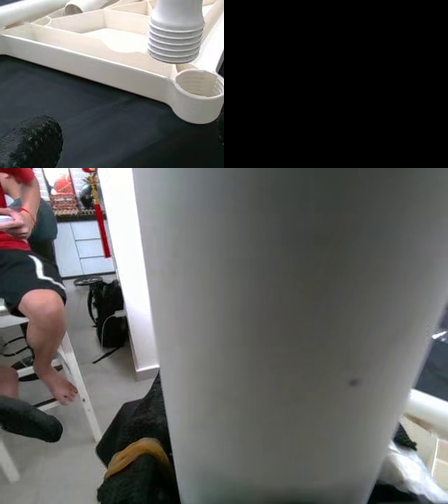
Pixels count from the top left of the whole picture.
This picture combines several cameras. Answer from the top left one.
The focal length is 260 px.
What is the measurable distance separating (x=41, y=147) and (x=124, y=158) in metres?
0.137

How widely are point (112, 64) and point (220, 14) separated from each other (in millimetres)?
286

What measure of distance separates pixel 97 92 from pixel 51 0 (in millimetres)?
232

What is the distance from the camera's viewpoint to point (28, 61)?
352 mm

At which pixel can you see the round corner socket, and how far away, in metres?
(200, 85), 0.244 metres

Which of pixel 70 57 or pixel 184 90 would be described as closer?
pixel 184 90

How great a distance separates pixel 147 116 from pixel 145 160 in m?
0.051

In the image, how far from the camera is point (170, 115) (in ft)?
0.804

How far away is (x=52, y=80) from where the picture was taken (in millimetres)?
307

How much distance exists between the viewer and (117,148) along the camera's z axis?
21.5 cm

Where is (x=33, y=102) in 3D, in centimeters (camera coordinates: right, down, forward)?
(-8.1, 1.9, 27.4)

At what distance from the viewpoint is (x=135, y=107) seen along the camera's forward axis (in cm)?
25.8

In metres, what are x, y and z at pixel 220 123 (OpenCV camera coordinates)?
(0.041, 0.015, 0.094)

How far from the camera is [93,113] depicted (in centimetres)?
25.3

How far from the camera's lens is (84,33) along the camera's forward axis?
41.8 centimetres

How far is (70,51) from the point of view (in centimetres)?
29.0

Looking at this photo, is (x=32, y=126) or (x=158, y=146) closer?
(x=32, y=126)
